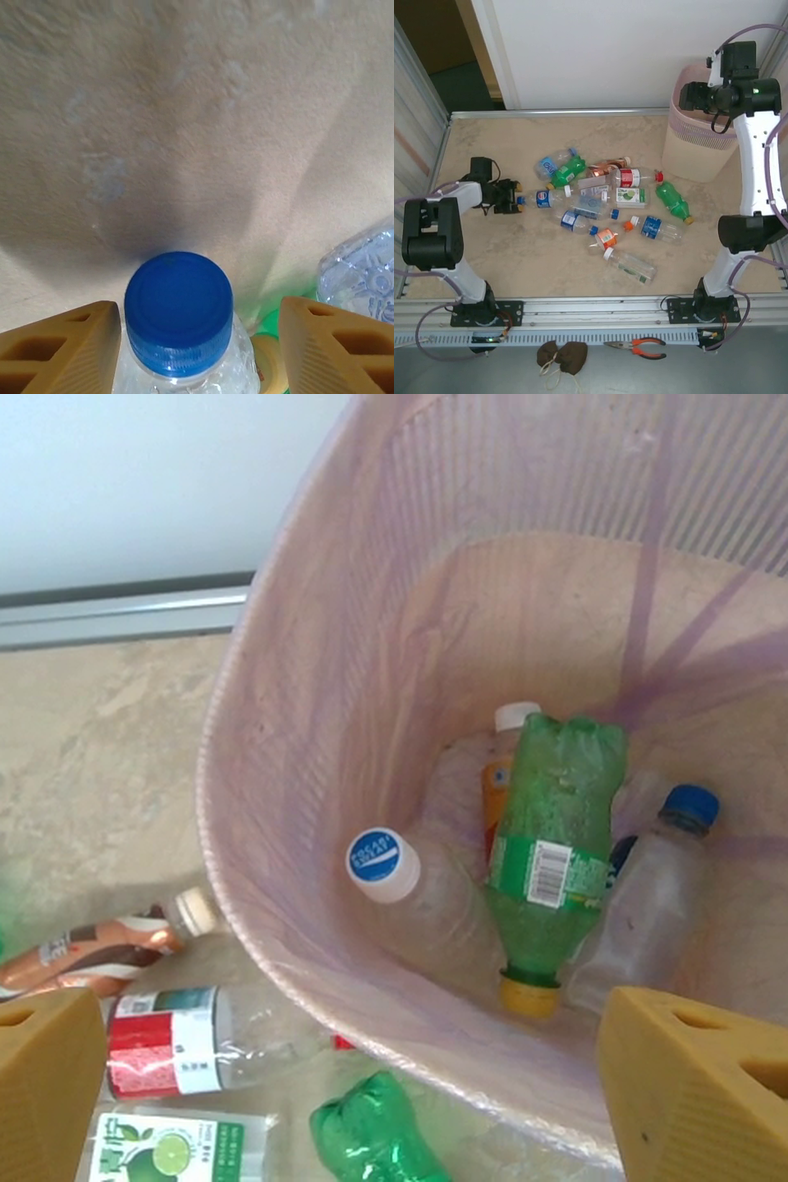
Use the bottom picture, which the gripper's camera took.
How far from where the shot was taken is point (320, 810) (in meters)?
0.264

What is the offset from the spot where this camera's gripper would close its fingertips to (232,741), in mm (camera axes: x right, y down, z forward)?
(-40, -47, 88)

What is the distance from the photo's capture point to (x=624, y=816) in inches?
18.12

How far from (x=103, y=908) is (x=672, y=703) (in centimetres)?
41.0

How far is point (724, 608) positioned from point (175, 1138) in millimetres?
414

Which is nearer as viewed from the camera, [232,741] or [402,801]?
[232,741]

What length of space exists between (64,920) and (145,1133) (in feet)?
0.559

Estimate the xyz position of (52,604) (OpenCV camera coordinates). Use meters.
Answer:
(-0.312, -0.168, 0.567)

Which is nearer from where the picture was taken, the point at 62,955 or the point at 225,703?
the point at 225,703

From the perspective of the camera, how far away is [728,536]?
10.79 inches

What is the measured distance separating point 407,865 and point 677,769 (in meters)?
0.241

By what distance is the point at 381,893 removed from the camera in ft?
0.980

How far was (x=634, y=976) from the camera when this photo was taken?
0.383 meters

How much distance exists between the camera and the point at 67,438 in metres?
0.464

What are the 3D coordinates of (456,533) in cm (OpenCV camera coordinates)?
(2.7, -11.1, 28.5)

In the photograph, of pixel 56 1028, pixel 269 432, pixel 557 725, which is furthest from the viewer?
pixel 269 432

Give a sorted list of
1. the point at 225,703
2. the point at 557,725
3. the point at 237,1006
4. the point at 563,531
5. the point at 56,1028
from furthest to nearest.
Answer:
the point at 237,1006 → the point at 557,725 → the point at 563,531 → the point at 225,703 → the point at 56,1028

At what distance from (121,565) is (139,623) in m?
0.099

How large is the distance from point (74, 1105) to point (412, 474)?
9.01 inches

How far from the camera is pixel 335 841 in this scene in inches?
11.51

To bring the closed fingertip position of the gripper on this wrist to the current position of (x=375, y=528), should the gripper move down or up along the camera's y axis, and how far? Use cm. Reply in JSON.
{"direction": "up", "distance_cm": 13.0}

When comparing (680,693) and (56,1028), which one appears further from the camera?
(680,693)

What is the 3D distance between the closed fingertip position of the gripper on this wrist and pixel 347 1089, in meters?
0.361

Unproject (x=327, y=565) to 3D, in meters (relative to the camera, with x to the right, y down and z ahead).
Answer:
(-0.023, -0.075, 0.217)

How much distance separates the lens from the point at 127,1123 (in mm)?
382

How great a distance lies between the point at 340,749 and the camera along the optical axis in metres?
0.278

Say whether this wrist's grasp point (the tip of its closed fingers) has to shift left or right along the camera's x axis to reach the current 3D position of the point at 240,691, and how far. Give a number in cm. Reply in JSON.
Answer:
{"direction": "left", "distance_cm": 3.8}
